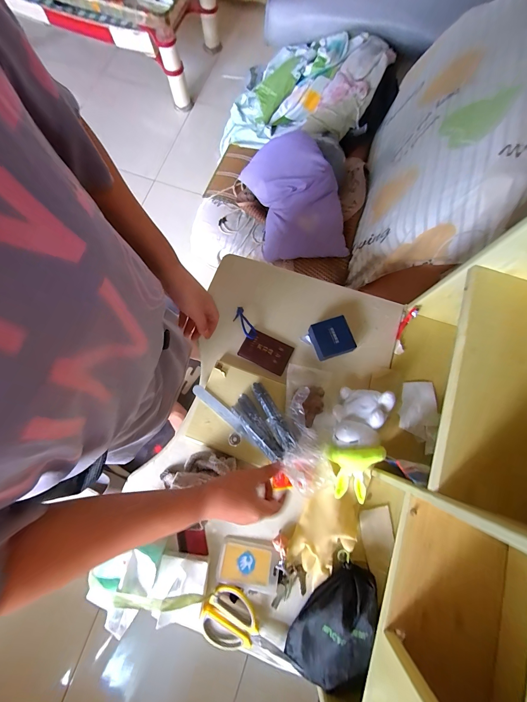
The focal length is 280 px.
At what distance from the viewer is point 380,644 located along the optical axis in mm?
372

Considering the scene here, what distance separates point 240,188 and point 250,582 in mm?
1241

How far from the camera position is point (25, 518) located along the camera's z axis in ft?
0.84

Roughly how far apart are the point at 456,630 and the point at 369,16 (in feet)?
6.16

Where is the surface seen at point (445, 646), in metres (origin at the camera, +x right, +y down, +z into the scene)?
(0.245, 0.400, 0.381)

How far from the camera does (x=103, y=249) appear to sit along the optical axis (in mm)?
217

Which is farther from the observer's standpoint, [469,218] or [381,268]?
[381,268]

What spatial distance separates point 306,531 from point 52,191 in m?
0.60

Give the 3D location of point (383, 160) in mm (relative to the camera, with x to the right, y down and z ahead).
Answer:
(434, -690, 1019)

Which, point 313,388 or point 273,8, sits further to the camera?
point 273,8

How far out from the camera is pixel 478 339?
0.52m

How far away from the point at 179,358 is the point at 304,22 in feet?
4.97

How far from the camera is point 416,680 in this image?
31.4 centimetres

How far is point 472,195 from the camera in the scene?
663 mm

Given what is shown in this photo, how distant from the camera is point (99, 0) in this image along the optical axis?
136.2cm

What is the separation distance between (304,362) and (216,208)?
0.83m

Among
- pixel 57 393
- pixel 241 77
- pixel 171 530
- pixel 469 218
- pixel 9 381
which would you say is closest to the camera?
pixel 9 381

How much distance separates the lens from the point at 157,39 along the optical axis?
1.44 metres

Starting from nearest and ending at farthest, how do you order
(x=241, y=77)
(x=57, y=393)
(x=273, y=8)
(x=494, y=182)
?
(x=57, y=393)
(x=494, y=182)
(x=273, y=8)
(x=241, y=77)

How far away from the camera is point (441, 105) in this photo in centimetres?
78.7

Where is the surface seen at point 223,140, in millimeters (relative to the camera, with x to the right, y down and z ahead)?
(-197, -1038, 1388)

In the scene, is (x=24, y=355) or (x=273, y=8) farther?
(x=273, y=8)

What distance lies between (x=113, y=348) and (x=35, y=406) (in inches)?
3.31
